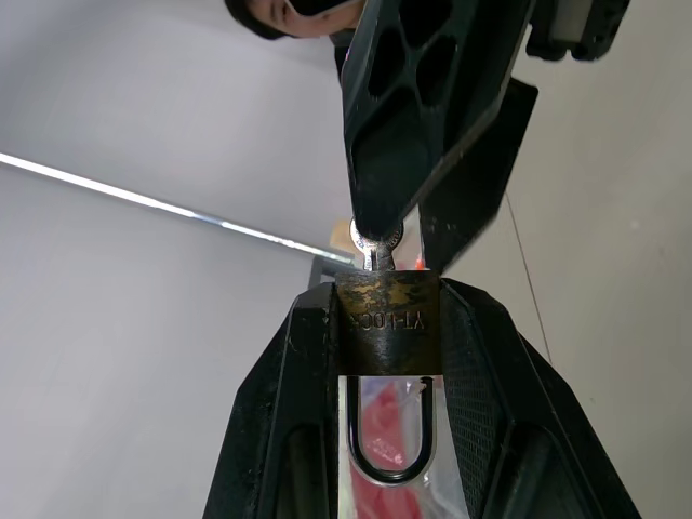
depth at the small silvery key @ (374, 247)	10 centimeters
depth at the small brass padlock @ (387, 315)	9 centimeters
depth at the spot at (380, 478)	11 centimeters
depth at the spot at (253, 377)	7 centimeters
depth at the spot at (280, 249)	107 centimeters
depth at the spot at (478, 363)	7 centimeters
